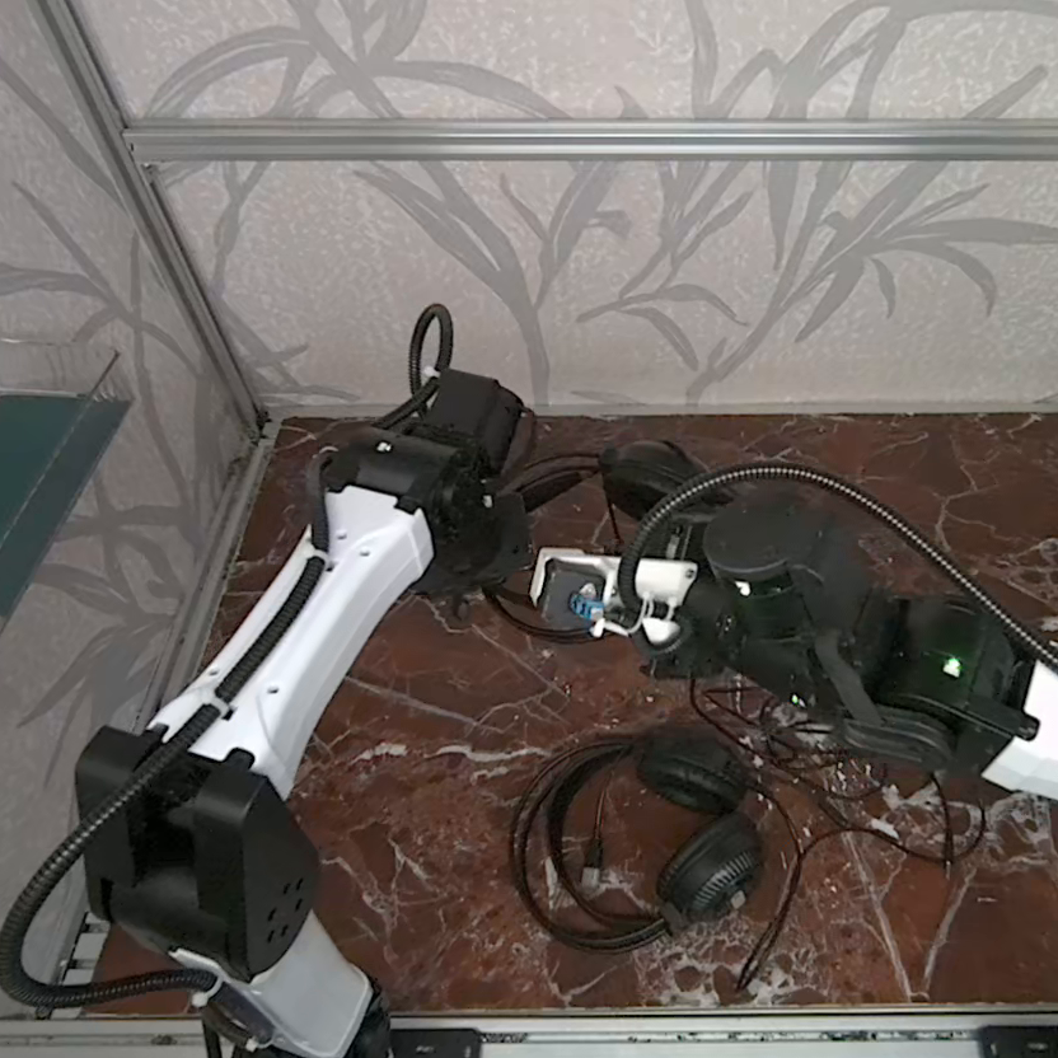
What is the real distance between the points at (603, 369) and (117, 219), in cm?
56.5
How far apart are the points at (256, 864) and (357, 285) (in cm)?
83.3
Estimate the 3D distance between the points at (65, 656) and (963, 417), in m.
1.06
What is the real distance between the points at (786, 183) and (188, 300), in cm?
70.0
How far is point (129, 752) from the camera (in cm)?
44.3
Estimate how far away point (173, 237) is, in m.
1.03
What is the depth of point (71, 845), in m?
0.40
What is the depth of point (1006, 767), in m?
0.45
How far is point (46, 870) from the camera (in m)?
0.40
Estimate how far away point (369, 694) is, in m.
0.98
